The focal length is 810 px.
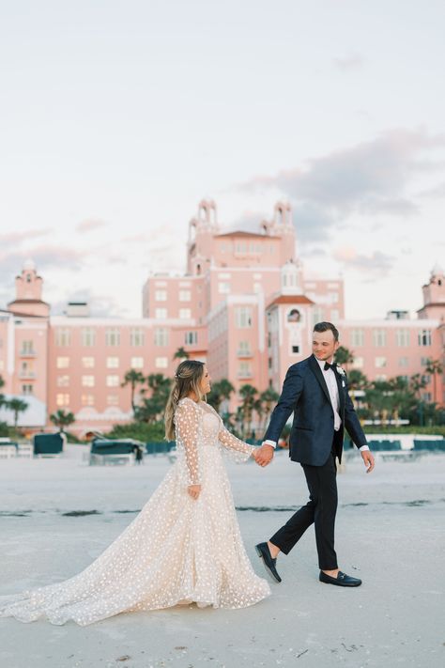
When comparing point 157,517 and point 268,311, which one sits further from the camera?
point 268,311

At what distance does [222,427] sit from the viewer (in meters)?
5.68

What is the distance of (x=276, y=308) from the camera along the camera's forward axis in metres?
76.1

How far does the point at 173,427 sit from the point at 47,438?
3895cm

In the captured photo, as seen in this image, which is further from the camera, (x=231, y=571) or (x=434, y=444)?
(x=434, y=444)

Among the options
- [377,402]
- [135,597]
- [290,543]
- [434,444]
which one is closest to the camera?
[135,597]

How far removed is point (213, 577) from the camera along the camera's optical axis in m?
5.16

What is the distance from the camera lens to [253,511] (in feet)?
37.6

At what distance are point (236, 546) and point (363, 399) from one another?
2827 inches

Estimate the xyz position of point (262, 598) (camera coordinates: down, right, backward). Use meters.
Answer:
(1.73, 0.26, -5.28)

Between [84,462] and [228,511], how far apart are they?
32.0m

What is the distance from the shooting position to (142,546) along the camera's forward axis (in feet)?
17.6

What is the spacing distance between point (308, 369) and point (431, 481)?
532 inches

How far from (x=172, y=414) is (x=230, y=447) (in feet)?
1.62

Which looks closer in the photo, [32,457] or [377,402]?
[32,457]

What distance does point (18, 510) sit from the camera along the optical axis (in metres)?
12.3

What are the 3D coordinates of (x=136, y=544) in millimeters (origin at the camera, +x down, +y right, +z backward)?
(1415, -578, -5422)

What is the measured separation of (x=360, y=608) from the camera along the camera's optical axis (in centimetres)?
516

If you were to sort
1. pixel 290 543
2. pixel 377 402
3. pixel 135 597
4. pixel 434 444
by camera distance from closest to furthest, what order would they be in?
pixel 135 597 → pixel 290 543 → pixel 434 444 → pixel 377 402

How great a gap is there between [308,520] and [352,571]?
2.19 feet

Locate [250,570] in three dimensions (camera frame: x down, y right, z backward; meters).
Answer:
(1.57, 0.18, -5.36)

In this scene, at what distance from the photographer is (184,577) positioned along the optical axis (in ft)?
17.1

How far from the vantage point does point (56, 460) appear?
38.3m
